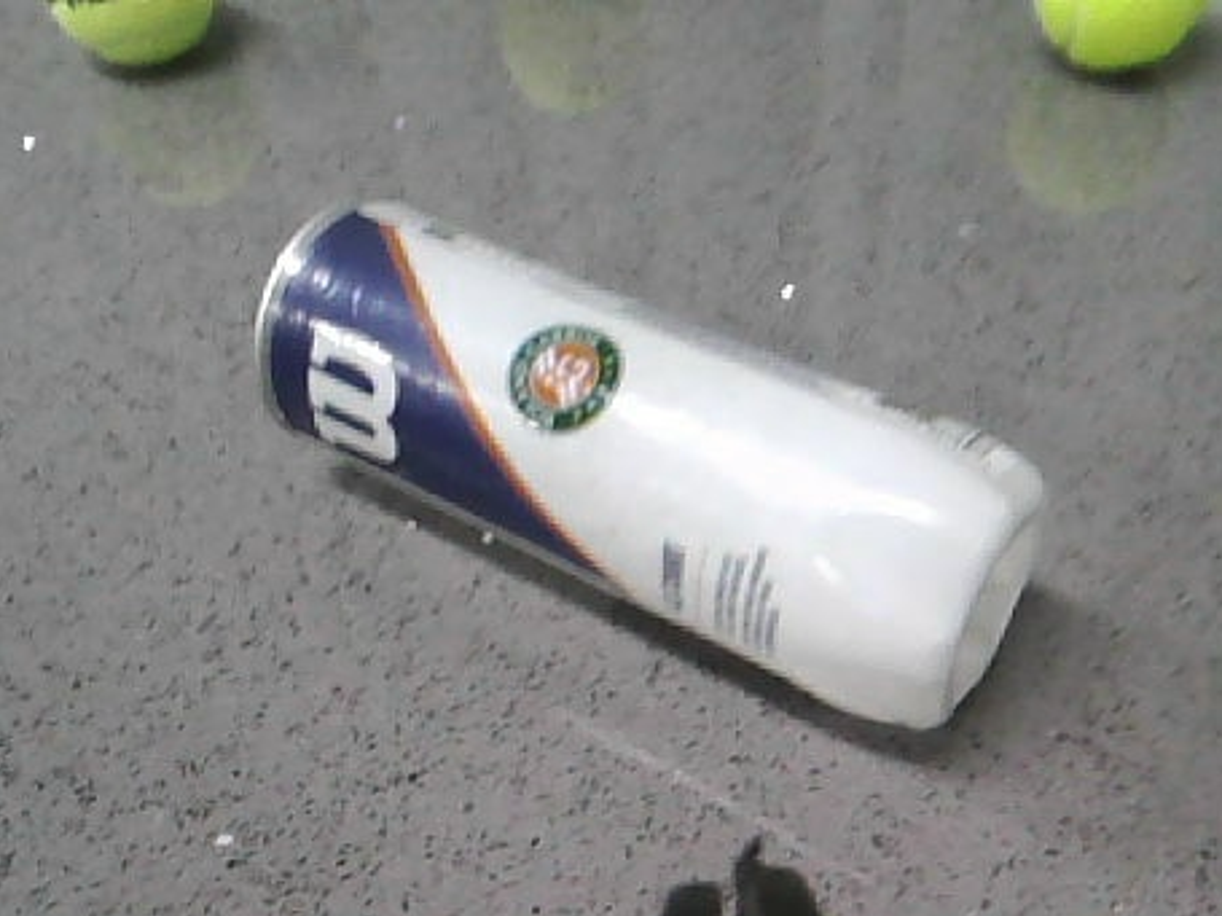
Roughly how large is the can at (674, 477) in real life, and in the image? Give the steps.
True size: about 21.4 cm
Endpoints: (258, 314), (1011, 609)
Apparent size = sqrt((1011 - 258)^2 + (609 - 314)^2) = 809 px
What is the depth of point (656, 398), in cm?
32.3
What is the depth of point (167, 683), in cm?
35.5
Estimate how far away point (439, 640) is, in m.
0.366
